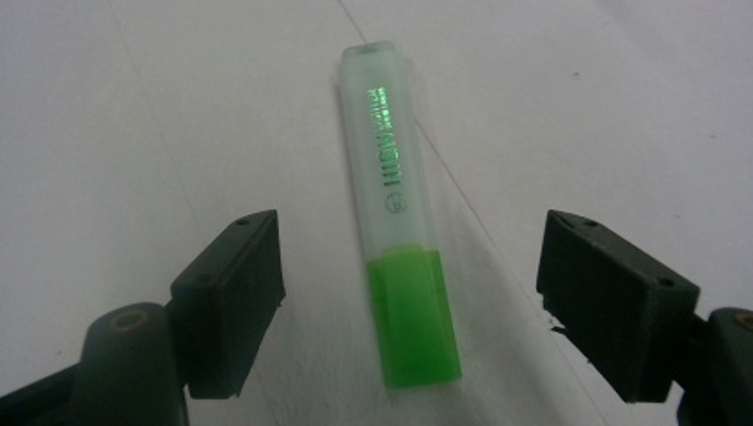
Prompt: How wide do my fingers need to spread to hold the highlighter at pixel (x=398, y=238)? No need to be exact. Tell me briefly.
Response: Roughly 23 millimetres.

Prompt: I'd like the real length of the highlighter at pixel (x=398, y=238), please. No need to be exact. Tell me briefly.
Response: Roughly 115 millimetres at its longest.

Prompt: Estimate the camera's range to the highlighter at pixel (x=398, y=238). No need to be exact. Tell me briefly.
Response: 122 millimetres or so.

